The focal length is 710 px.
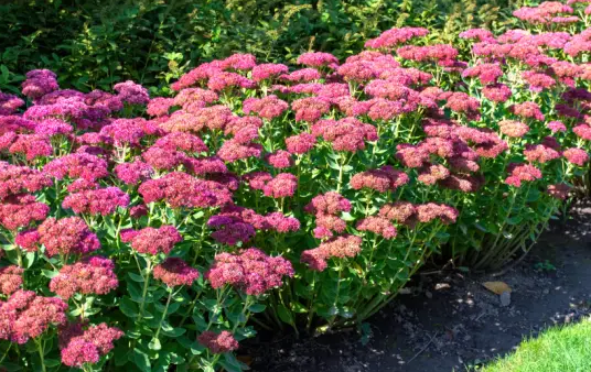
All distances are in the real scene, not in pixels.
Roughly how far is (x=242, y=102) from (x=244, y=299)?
1.82 metres

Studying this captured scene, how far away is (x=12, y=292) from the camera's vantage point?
8.93 feet

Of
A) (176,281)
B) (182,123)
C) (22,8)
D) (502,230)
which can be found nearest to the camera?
(176,281)

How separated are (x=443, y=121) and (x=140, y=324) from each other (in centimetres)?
238

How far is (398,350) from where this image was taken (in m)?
4.38

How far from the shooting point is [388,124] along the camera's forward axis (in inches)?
167

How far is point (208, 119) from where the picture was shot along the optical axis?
152 inches

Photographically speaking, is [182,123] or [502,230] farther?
[502,230]

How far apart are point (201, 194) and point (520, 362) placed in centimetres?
208

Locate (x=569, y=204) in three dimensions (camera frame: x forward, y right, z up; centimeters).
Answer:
(634, 246, -16)

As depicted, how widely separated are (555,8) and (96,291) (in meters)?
5.15

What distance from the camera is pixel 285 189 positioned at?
11.7ft

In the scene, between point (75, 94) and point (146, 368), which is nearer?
point (146, 368)

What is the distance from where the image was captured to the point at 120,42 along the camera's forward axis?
5970 mm

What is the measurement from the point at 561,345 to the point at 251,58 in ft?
8.46

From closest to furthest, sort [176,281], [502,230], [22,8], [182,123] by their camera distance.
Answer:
[176,281] → [182,123] → [502,230] → [22,8]

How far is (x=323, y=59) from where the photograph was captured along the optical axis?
4.79 m

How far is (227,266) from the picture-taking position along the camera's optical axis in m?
3.03

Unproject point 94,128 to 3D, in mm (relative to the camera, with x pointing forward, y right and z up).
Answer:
(4059, -1158, 333)

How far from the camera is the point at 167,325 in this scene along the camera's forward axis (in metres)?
3.05

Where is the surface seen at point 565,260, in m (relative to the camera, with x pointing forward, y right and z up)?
(5.54, 2.11, -0.58)

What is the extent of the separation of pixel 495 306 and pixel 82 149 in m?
3.00
